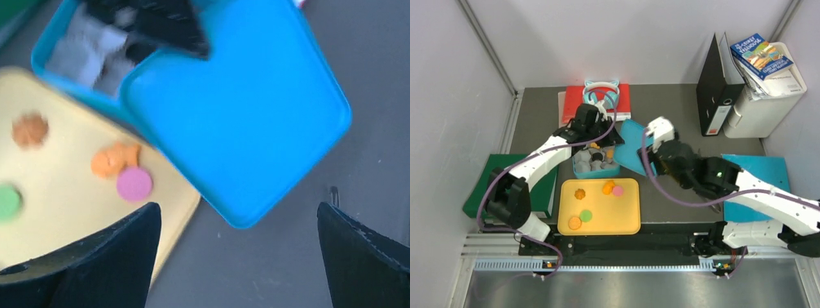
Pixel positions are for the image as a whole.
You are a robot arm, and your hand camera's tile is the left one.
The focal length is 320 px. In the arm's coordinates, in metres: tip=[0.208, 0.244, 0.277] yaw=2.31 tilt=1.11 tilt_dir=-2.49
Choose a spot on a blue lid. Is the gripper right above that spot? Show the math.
Blue lid: at (239, 122)
Where the gripper would land: (205, 228)
Offset right in the picture ≈ 0.020 m
Offset up in the picture ≈ 0.092 m
Picture right, in the arm's axes = (cos(yaw), sin(yaw)) = (cos(2.31), sin(2.31)) = (-0.674, 0.739)
Picture up, in the arm's axes = (-sin(yaw), cos(yaw)) = (-0.739, -0.674)
Move = offset right × picture right + offset up × picture up = 0.020 × (-0.674, 0.739) + 0.092 × (-0.739, -0.674) = (-0.081, -0.047) m
Target = tip + move = (0.208, 0.244) + (-0.081, -0.047) = (0.127, 0.197) m
Distance to move = √((-0.081)² + (-0.047)²) = 0.094 m
Lined up (within 0.02 m)? 0.094 ≥ 0.02, so no
